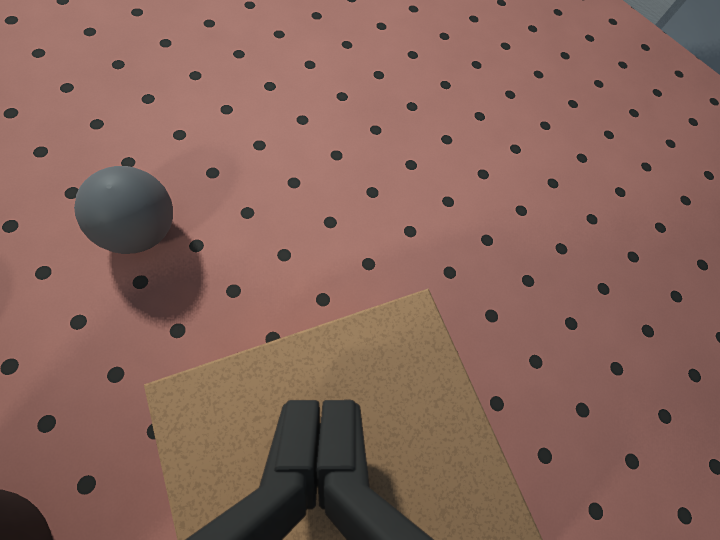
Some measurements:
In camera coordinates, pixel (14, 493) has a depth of 17.1 cm.
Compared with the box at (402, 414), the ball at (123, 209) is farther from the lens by 3.9 cm.
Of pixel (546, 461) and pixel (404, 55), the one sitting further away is pixel (404, 55).
